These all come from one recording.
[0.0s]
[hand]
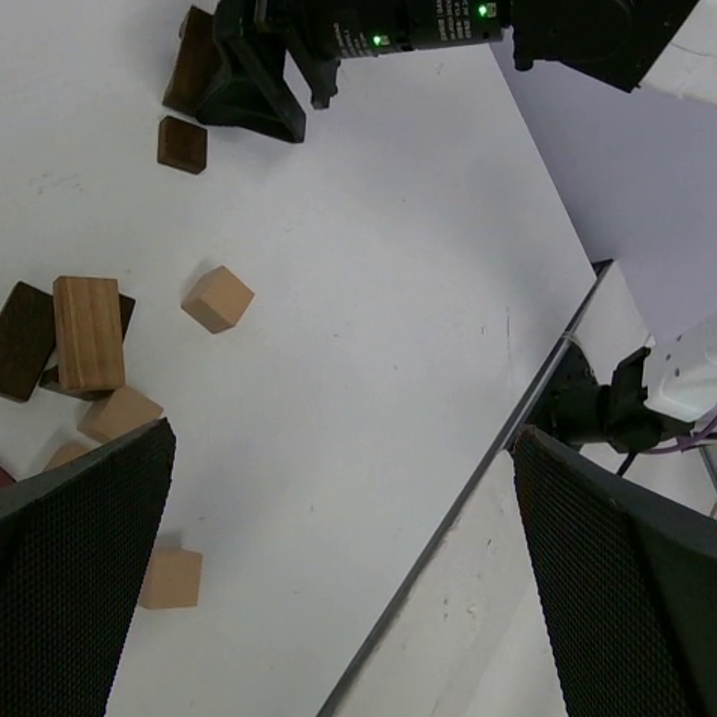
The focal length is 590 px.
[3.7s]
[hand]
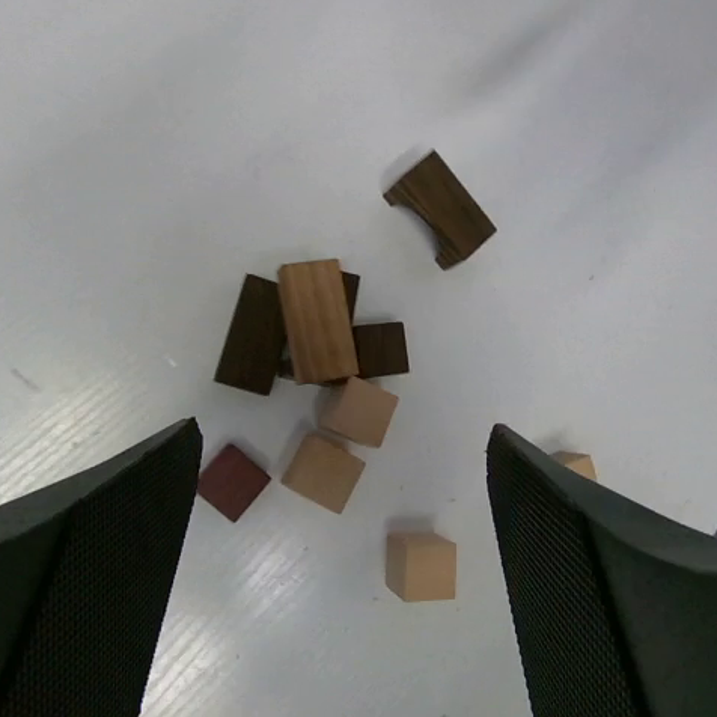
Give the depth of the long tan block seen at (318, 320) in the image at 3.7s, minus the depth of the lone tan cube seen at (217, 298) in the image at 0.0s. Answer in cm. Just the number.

-8.6

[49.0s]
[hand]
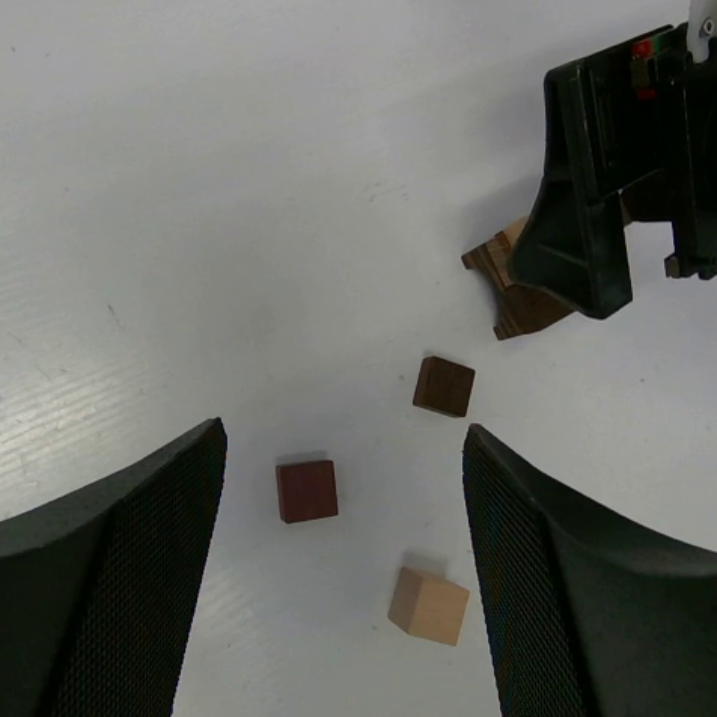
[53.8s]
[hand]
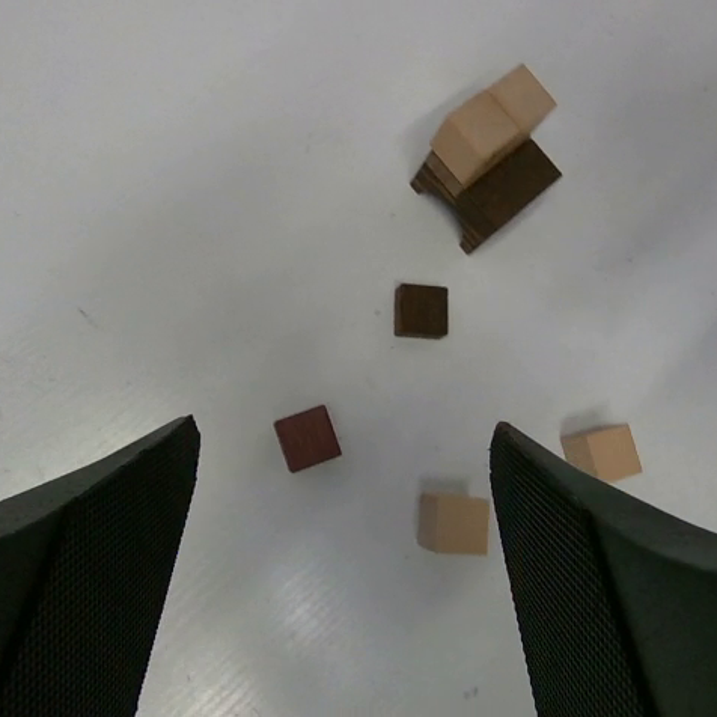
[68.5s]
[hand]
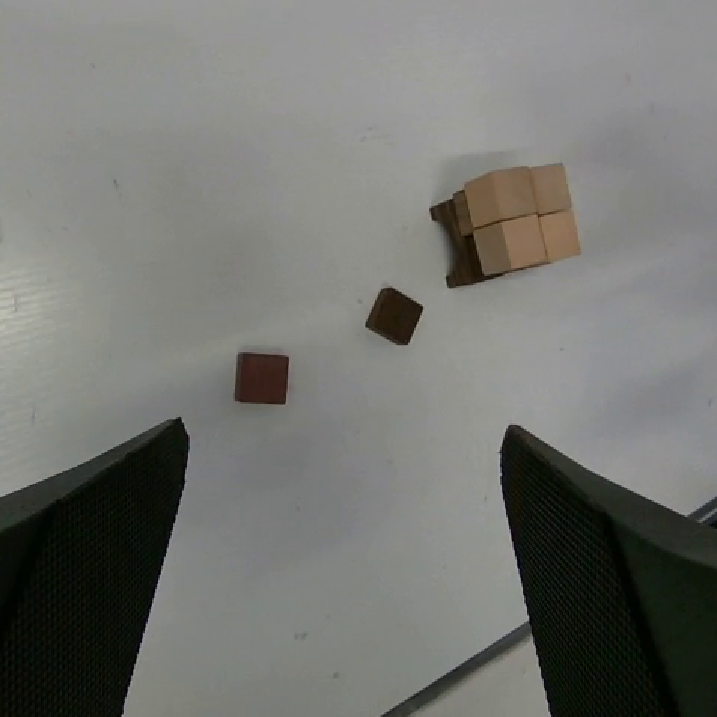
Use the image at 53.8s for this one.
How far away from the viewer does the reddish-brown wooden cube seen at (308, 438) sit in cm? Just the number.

31.9

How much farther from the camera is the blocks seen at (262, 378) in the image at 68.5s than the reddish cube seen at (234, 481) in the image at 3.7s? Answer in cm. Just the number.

5.6

